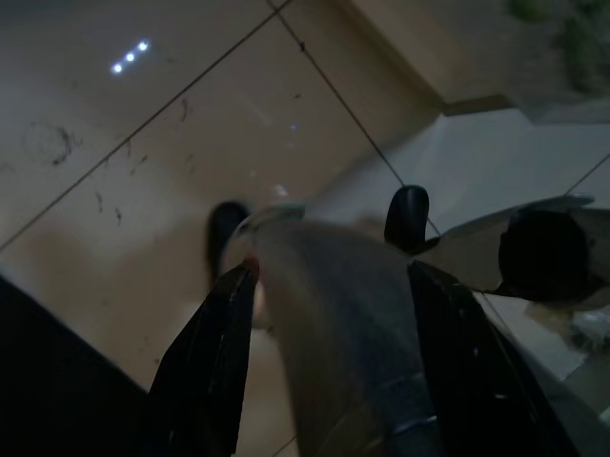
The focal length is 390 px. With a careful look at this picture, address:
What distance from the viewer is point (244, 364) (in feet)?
0.33

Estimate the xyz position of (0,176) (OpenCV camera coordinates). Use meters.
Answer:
(-0.418, -0.069, 0.524)

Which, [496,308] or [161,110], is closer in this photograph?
[161,110]

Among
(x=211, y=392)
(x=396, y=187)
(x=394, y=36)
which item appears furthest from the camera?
(x=396, y=187)

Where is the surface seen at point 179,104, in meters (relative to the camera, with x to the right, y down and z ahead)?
(-0.181, -0.174, 0.546)

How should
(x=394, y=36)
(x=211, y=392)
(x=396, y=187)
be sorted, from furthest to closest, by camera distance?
(x=396, y=187), (x=394, y=36), (x=211, y=392)

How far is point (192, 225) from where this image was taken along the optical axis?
1.873 ft

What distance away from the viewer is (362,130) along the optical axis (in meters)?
0.59

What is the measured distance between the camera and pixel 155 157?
55.2 cm

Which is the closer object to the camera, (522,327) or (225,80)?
(225,80)

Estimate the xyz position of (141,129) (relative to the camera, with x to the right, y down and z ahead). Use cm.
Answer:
(-23.5, -13.9, 54.5)

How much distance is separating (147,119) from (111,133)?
0.05 metres

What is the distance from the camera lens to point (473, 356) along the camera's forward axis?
0.253ft

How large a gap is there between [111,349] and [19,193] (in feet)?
0.83

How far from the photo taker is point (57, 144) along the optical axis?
52.9cm

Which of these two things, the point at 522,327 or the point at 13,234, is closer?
the point at 13,234

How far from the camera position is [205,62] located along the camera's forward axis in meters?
0.54

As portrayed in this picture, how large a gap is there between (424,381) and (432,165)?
1.843ft

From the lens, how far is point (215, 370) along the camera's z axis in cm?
7.5

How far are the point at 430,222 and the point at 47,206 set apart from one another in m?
0.57

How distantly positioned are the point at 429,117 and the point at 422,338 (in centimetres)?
55.9

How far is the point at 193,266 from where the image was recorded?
58.0cm

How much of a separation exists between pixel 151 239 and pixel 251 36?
1.064ft
